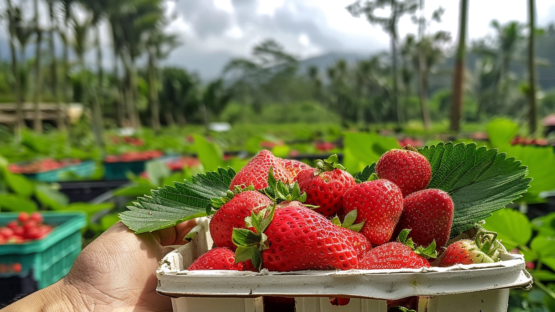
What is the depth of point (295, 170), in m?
0.295
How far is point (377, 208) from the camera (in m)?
0.228
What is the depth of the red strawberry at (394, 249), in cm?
20.5
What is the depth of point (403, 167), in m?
0.256
